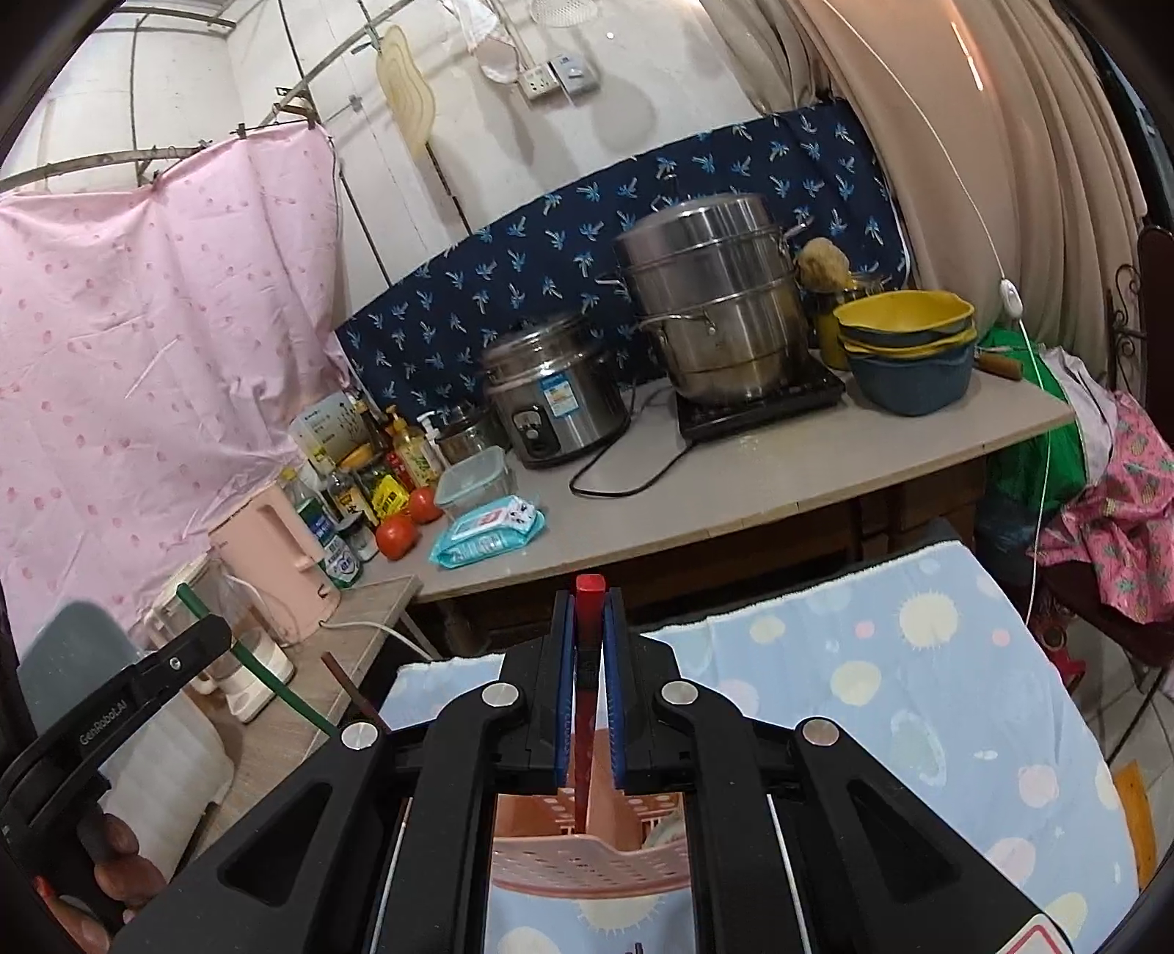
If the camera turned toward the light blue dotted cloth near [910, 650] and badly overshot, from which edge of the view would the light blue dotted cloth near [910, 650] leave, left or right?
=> Left
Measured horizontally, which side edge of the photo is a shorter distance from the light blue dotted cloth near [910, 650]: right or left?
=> Right
